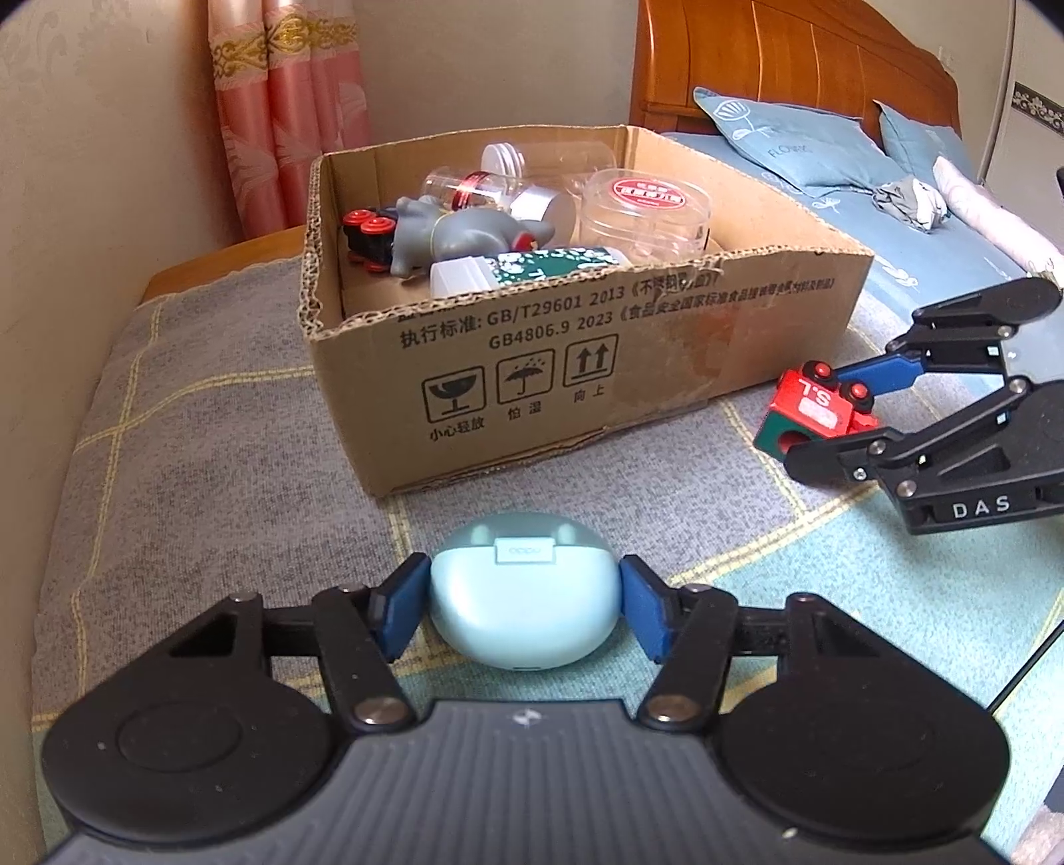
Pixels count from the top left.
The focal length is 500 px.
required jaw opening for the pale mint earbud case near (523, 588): 5 centimetres
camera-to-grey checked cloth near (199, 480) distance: 18 centimetres
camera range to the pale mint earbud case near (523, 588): 13 centimetres
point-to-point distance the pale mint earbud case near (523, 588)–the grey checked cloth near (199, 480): 15 centimetres
